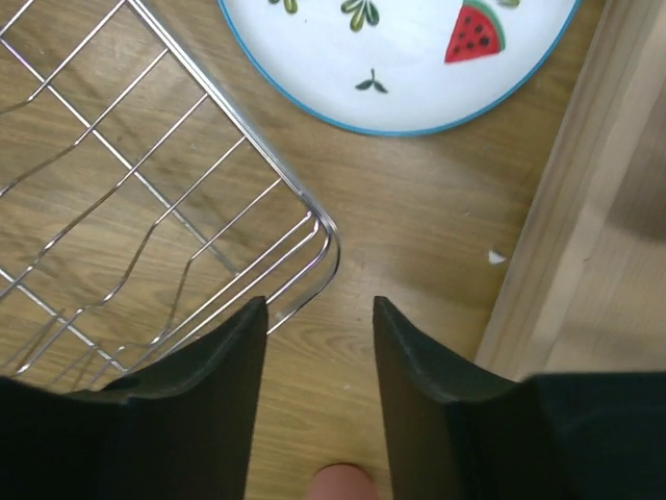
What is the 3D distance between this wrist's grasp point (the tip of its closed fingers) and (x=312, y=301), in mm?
141

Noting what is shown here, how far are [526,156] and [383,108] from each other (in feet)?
0.328

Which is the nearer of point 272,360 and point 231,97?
point 231,97

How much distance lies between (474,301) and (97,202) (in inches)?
10.42

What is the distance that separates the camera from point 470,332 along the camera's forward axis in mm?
298

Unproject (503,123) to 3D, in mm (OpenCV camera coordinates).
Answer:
(106, -82, 258)

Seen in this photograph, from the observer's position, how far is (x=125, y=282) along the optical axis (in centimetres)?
28.1

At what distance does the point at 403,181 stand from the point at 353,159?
0.036 meters

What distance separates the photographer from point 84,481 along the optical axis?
0.049m

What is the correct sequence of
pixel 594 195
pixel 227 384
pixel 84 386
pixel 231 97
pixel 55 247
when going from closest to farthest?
pixel 227 384 < pixel 594 195 < pixel 231 97 < pixel 55 247 < pixel 84 386

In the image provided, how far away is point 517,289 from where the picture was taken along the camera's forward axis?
269 millimetres

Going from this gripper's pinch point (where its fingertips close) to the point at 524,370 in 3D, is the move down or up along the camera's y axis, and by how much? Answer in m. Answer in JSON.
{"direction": "down", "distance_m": 0.053}

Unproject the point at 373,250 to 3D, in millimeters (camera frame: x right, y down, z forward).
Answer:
(25, -1, 279)

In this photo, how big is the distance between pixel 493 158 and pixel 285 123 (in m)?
0.135

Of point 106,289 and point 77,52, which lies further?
point 106,289

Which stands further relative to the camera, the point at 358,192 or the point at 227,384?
the point at 358,192

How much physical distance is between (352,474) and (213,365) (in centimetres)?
27.4

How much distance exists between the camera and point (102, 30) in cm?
23.8

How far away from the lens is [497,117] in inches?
10.10

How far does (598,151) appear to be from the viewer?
0.222 metres

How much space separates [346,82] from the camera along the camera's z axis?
24.2 centimetres

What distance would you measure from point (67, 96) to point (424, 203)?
0.233 meters

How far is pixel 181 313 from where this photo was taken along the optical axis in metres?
0.288

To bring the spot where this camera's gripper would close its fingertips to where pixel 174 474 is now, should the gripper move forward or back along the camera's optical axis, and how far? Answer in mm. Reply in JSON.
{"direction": "back", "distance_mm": 81}

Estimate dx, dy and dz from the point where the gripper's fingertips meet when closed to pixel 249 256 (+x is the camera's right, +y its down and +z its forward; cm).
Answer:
(-5.3, -1.7, 12.9)

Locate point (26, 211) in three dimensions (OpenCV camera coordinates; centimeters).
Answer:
(-20.4, -2.7, 26.6)

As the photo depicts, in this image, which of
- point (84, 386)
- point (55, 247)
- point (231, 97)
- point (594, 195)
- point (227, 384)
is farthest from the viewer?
point (84, 386)
